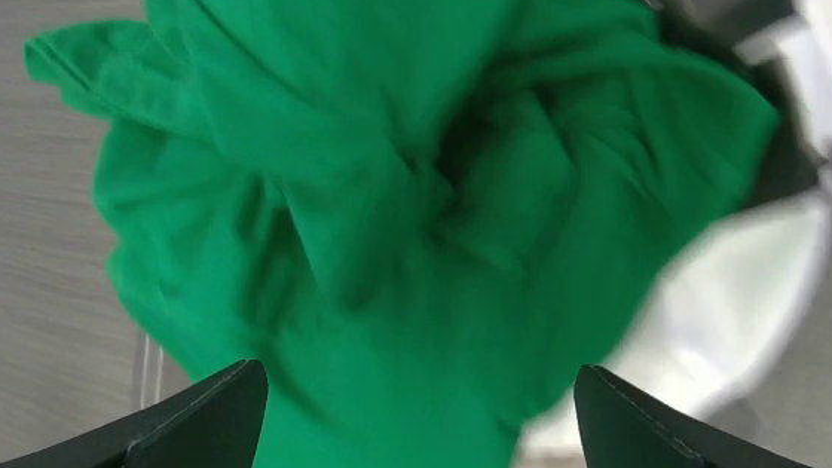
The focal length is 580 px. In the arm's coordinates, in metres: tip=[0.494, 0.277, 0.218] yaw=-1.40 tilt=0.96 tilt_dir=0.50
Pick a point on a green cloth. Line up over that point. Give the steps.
Green cloth: pixel (406, 177)
Spot straight below the gripper: (484, 357)
Offset right in the picture ≈ -0.003 m
Offset up in the picture ≈ 0.050 m
Picture right, in the arm's axes = (cos(yaw), sin(yaw)) = (cos(-1.40), sin(-1.40)) = (0.170, -0.985)
Picture up, in the arm's axes = (-sin(yaw), cos(yaw)) = (0.985, 0.170)
Move = offset right × picture right + offset up × picture up = -0.003 × (0.170, -0.985) + 0.050 × (0.985, 0.170) = (0.049, 0.011) m
Target = tip + move = (0.494, 0.277) + (0.049, 0.011) = (0.543, 0.288) m
Length of the move = √(0.049² + 0.011²) = 0.050 m
Lined up before the move (within 0.02 m)? 0.050 ≥ 0.02, so no
